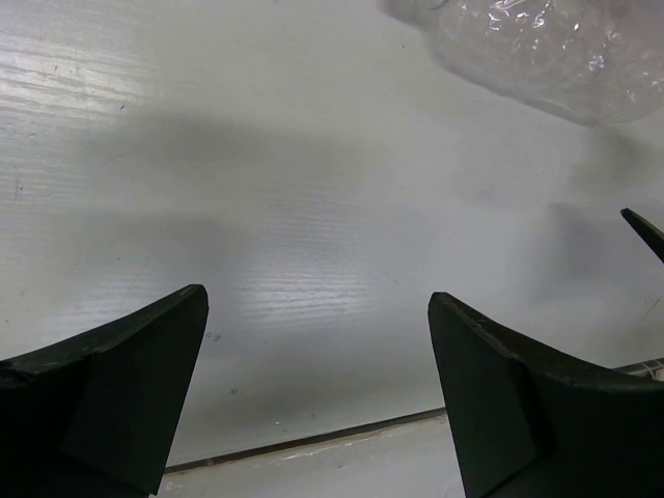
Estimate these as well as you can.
Query: distance from camera to the point at <344, 332>, in inches?
Result: 10.6
Query: Give the 3D distance separating the point at <153, 433> and the point at <27, 146>. In inches, please.
Result: 5.4
Query: Out of the point at <37, 328> and the point at <485, 342>, which one is the farther away?
Result: point at <37, 328>
Query: Is the point at <27, 146> further back in the scene than the point at <386, 100>? Yes or no?
Result: no
Query: How far from the camera would you say the point at <643, 90> is, in inches?
Result: 13.6
Query: depth of the point at <153, 433>
In inches, please.
Result: 4.3
Query: Calculate the distance from the point at <344, 332> to the point at <485, 342>. In inches, please.
Result: 7.1
Query: distance the point at <643, 90> and the point at <386, 100>
In inches, please.
Result: 10.3
